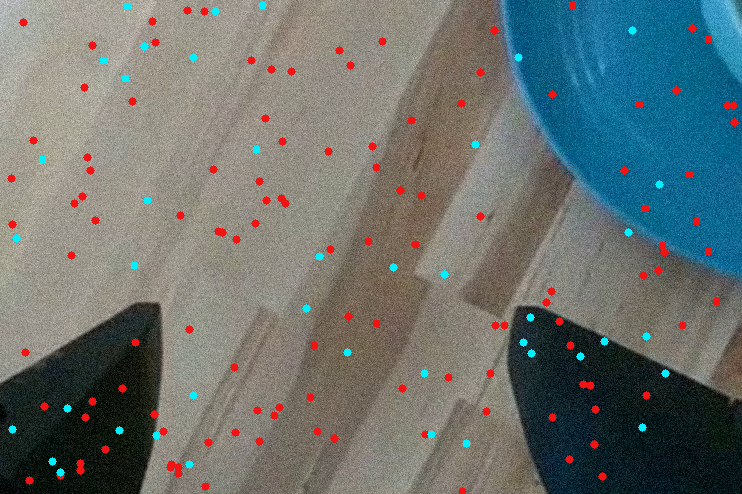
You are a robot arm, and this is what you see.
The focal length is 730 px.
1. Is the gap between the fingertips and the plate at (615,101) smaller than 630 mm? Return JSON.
{"value": true}
